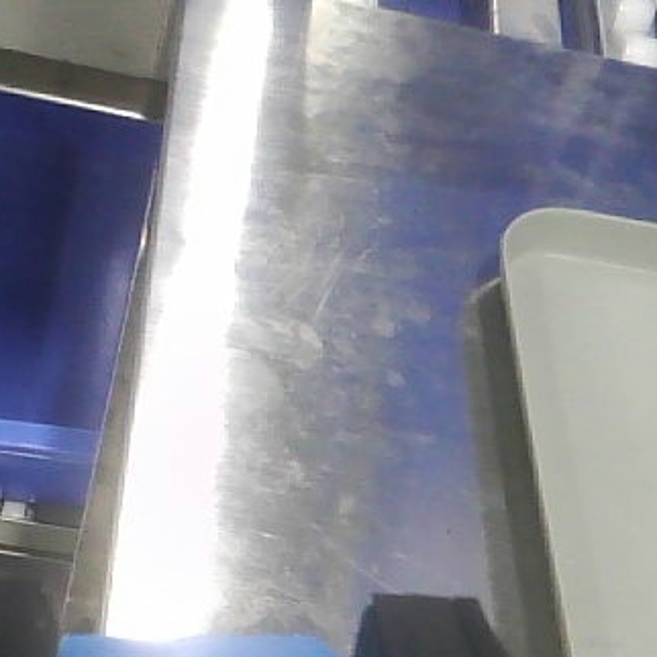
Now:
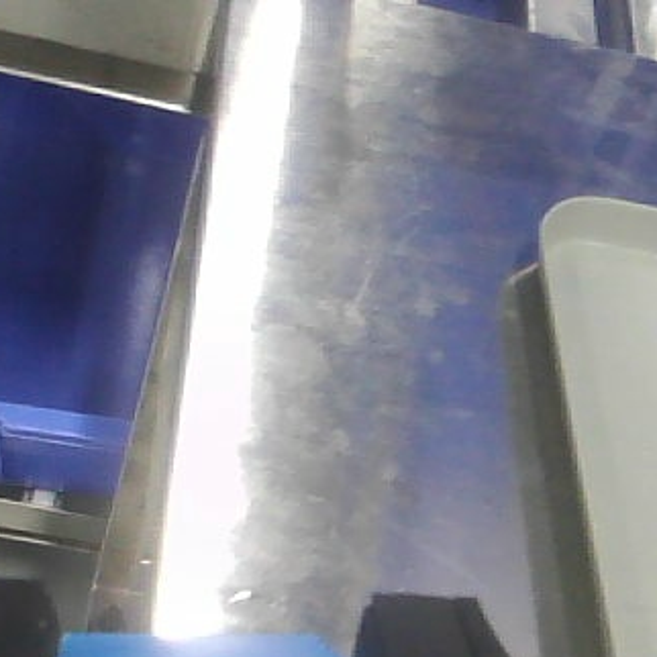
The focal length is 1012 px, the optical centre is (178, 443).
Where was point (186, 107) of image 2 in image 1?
[142, 114]
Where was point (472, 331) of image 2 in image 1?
[432, 351]
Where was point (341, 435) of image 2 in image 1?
[297, 466]
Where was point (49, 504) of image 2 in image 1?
[20, 516]
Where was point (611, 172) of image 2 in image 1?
[576, 180]
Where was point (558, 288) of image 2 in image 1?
[520, 305]
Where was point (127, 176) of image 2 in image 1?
[96, 179]
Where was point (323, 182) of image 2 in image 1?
[279, 197]
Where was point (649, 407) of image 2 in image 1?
[616, 427]
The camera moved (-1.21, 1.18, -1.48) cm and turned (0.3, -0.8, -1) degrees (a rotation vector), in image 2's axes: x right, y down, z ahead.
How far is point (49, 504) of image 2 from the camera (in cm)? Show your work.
Same point in image 1: (20, 516)
Lens distortion: small
With the camera's turn undone = (20, 516) rotated by (-0.3, 0.8, 1) degrees = (33, 519)
Disparity in x = 33 - 49 = -16 px
Pixels from centre = 33 - 178 = -145 px
Depth = (focal length × move right - pixels from centre × move ahead) / disparity = (1012 × (-1.21) - (-145) × (-1.48)) / (-16) = (-1224.52 - 214.6) / (-16) = -1439.12 / (-16) = 89.9 cm
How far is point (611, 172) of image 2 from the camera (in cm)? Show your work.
Same point in image 1: (576, 180)
Lens distortion: small
With the camera's turn undone = (576, 180) rotated by (-0.3, 0.8, 1) degrees = (596, 191)
Disparity in y = 191 - 172 = 19 px
Pixels from centre = 191 - 443 = -252 px
Depth = (focal length × move down - pixels from centre × move ahead) / disparity = (1012 × 1.18 - (-252) × (-1.48)) / 19 = (1194.16 - 372.96) / 19 = 821.2 / 19 = 43.2 cm
